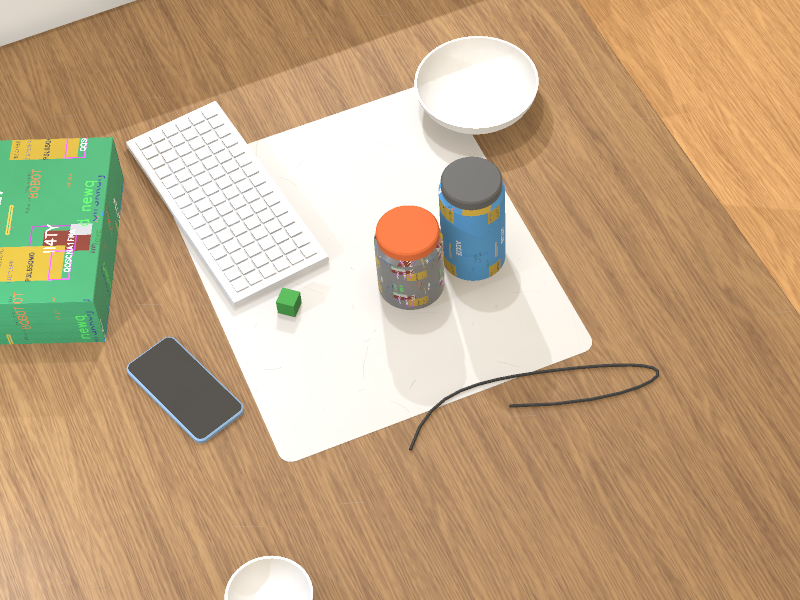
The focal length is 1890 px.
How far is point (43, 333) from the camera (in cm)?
224.5
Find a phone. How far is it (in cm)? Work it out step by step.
Pixel: (185, 389)
Edge pixels: (164, 410), (205, 368)
Apparent span = sqrt((205 - 164)**2 + (410 - 368)**2) = 59 px
Real span ~ 7.1 cm
Distance = focal length * real span / apparent span = 1890 * 7.1 / 59 = 227.4 cm
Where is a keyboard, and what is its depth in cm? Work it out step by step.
Pixel: (227, 203)
Edge pixels: (184, 230), (268, 174)
Apparent span = sqrt((268 - 184)**2 + (230 - 174)**2) = 101 px
Real span ~ 13.1 cm
Distance = focal length * real span / apparent span = 1890 * 13.1 / 101 = 245.1 cm
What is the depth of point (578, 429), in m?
2.156
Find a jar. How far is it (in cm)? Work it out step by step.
Pixel: (472, 218)
Edge pixels: (440, 219), (504, 218)
Apparent span = sqrt((504 - 440)**2 + (219 - 218)**2) = 64 px
Real span ~ 7.5 cm
Distance = focal length * real span / apparent span = 1890 * 7.5 / 64 = 221.5 cm
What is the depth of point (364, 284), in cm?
229.0
